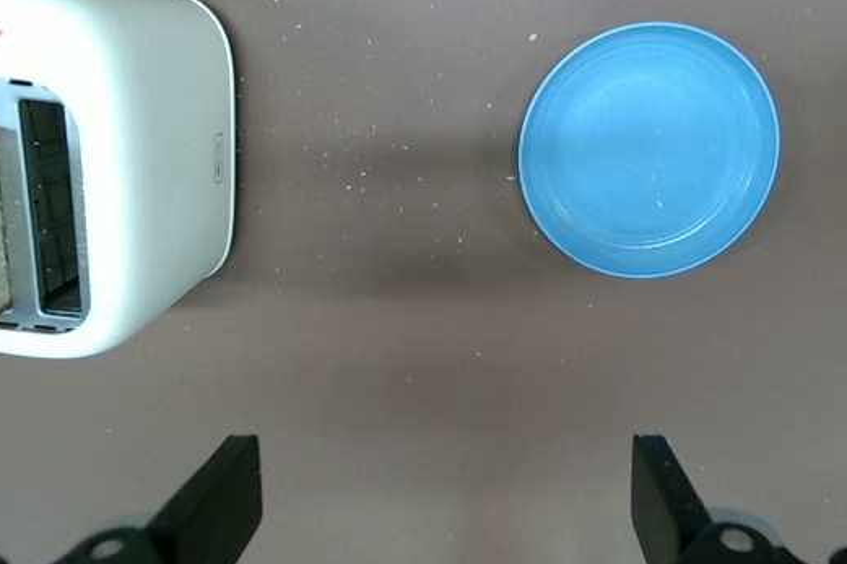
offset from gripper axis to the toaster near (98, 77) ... left: 8 in; up: 5 in
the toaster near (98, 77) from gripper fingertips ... 12 in
